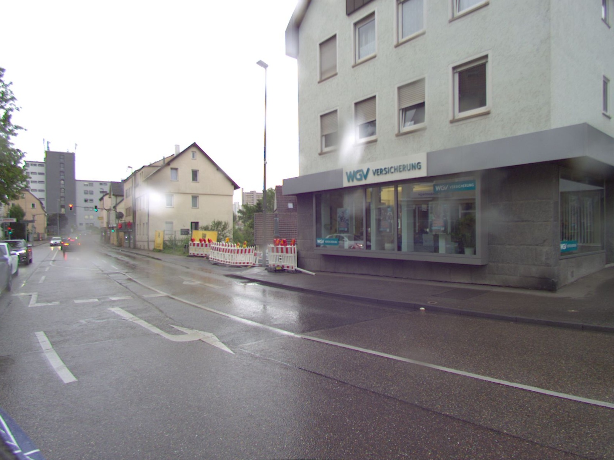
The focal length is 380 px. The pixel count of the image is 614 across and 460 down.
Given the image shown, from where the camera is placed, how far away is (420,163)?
35.2 ft

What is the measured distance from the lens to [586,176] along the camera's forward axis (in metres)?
11.1

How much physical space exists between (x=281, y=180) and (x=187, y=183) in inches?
1162

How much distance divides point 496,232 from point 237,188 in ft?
126

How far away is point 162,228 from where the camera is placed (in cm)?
4107

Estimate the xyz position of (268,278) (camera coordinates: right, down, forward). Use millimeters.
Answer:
(-1425, 1714, 14057)

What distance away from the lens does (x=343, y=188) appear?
44.2 ft

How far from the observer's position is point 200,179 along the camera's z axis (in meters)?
43.4

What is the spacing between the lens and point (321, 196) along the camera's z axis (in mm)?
15029

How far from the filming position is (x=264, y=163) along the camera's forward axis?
19.2m

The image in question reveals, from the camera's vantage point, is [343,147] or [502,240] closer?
[502,240]

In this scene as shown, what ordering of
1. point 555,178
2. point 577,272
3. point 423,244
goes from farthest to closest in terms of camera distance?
point 423,244
point 577,272
point 555,178

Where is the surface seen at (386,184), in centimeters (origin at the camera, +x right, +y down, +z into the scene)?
(249, -138, 1205)

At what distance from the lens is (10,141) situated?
26.0 metres

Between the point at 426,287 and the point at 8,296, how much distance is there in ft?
38.1

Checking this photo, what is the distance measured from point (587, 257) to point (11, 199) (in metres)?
34.7

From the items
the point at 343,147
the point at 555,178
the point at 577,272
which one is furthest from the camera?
the point at 343,147

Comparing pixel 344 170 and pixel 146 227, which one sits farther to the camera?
pixel 146 227

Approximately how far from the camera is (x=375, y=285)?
36.9ft

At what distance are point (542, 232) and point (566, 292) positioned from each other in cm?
139

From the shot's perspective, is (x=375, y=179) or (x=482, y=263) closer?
(x=482, y=263)

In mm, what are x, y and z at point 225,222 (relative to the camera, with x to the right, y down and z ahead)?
(-9568, -876, 45047)

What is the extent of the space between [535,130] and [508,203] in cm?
175
